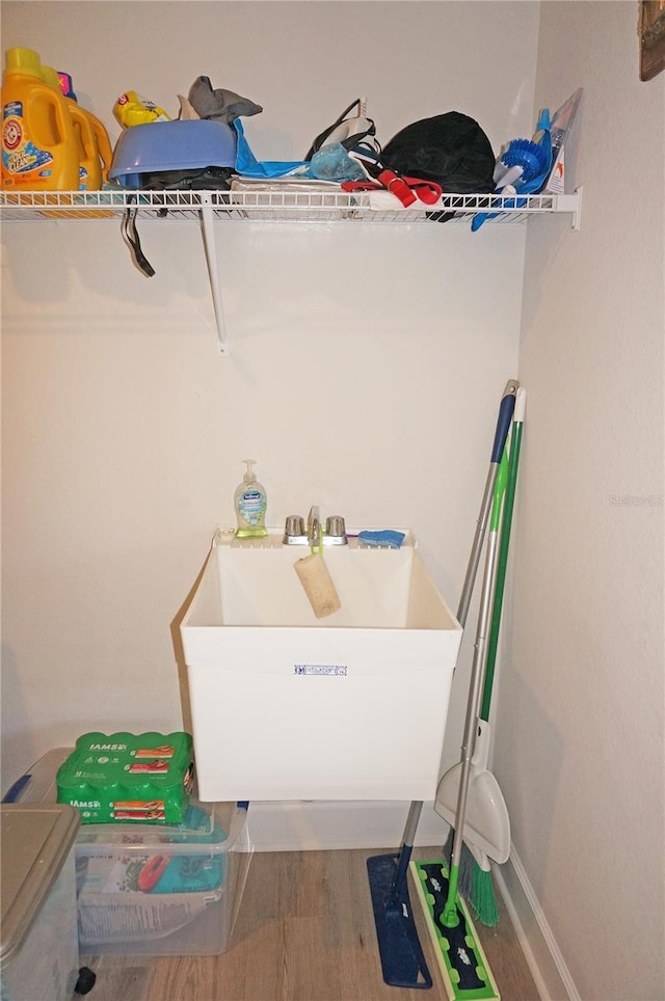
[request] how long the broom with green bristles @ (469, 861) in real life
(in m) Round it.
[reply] approximately 1.23 metres
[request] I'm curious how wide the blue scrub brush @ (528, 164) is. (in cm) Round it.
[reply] approximately 10 centimetres
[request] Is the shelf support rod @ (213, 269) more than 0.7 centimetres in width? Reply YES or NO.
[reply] YES
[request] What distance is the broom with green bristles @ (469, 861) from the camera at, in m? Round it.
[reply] approximately 1.78 metres
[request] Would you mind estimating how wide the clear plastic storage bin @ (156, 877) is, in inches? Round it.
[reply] approximately 14 inches
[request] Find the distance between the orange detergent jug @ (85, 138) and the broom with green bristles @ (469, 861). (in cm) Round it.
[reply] approximately 179 centimetres
